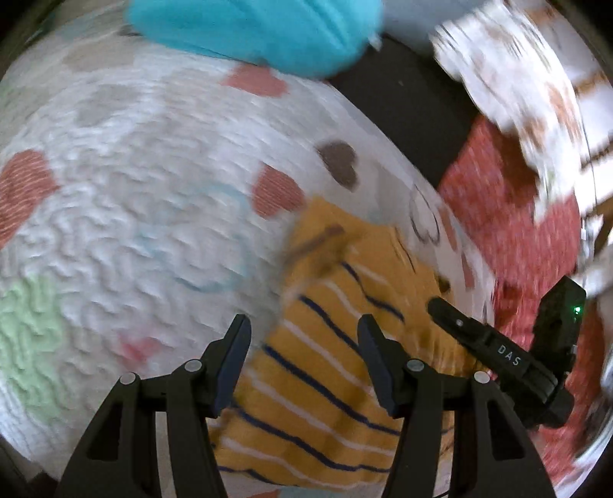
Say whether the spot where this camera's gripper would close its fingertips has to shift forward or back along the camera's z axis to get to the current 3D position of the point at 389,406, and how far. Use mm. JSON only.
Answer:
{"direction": "back", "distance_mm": 65}

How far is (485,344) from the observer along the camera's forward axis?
109 millimetres

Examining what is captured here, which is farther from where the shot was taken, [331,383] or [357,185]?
[357,185]

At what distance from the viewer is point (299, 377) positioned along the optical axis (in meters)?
0.14

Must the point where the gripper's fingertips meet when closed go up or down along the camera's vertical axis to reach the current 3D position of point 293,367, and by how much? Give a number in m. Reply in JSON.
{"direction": "down", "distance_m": 0.035}

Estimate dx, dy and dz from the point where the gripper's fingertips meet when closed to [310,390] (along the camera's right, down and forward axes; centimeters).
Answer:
(0.5, 5.4, 0.9)

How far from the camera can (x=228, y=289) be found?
16.6 cm

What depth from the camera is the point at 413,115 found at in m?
0.37

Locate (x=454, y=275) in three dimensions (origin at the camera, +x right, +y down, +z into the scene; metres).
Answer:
(0.298, 0.034, 0.396)

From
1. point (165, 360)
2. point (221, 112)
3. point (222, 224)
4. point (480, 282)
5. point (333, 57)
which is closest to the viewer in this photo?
point (165, 360)

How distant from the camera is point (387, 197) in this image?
32.4 centimetres

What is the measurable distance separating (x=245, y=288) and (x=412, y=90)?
1.495 ft

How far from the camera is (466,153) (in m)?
0.38

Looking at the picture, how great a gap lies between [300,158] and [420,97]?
31.5cm

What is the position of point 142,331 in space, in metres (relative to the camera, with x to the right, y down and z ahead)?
(-0.103, 0.047, 0.120)

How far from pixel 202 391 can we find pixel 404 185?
0.41 m

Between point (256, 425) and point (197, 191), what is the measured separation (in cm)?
17.8

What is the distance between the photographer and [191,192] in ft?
0.56

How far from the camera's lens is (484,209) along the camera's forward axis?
17.91 inches

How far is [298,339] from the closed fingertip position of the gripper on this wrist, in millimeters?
25

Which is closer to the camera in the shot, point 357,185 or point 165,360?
point 165,360

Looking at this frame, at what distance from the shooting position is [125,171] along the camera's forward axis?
0.14m

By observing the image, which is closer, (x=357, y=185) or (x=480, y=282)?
(x=357, y=185)

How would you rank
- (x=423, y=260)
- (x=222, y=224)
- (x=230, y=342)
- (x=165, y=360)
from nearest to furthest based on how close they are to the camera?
(x=230, y=342), (x=165, y=360), (x=222, y=224), (x=423, y=260)

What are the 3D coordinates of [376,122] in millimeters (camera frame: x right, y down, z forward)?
(150, -277, 410)

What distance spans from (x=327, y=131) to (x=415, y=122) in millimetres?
237

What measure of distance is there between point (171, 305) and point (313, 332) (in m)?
0.10
